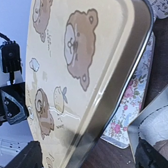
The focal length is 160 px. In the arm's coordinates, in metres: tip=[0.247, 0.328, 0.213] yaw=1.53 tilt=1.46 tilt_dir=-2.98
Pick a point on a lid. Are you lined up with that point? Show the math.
Lid: at (73, 56)
Spot straight below the gripper: (87, 149)
Error right in the picture ≈ 0.041 m, ignoring height (the point only appears left of the landing spot because of the viewpoint)
Error up in the picture ≈ 0.031 m
Picture right, in the arm's axes = (cos(yaw), sin(yaw)) = (cos(1.53), sin(1.53)) = (0.041, 0.999)
Picture up, in the arm's axes = (-sin(yaw), cos(yaw)) = (-0.999, 0.041)
Move = error right · picture right + error up · picture up = 0.041 · (0.041, 0.999) + 0.031 · (-0.999, 0.041) = (-0.029, 0.042) m
Goal = tip + move = (0.247, 0.328) + (-0.029, 0.042) = (0.218, 0.370) m
Length of the move = √((-0.029)² + 0.042²) = 0.051 m
Lined up (within 0.02 m)? 0.051 ≥ 0.02, so no
